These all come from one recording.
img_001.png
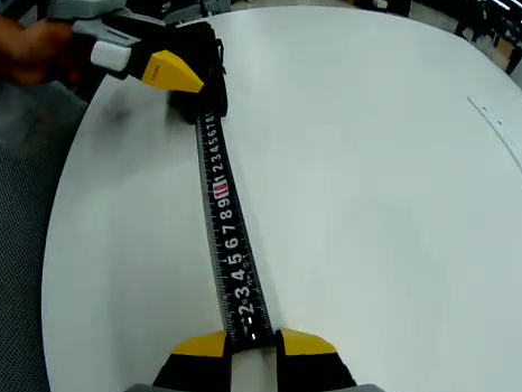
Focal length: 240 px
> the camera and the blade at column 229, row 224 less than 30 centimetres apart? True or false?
True
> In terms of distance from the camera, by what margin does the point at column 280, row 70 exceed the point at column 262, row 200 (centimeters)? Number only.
9.5
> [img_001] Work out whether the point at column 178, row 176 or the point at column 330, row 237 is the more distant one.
point at column 178, row 176
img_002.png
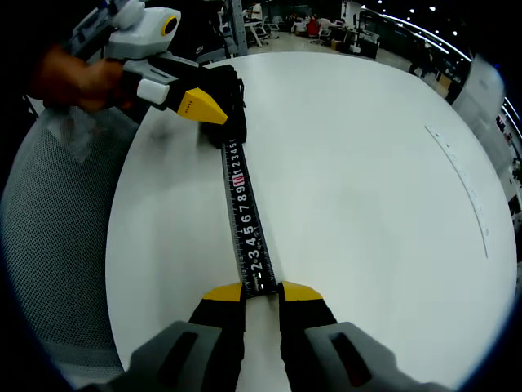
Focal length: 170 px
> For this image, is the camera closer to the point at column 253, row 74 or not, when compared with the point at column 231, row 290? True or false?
False
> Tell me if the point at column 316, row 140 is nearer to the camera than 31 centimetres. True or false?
True
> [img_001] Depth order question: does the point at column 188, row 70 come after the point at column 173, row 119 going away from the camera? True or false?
False
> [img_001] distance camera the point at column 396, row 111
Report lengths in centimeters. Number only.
21.7
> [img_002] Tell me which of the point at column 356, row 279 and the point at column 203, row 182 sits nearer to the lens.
point at column 356, row 279
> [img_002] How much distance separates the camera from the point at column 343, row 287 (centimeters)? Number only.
12.0
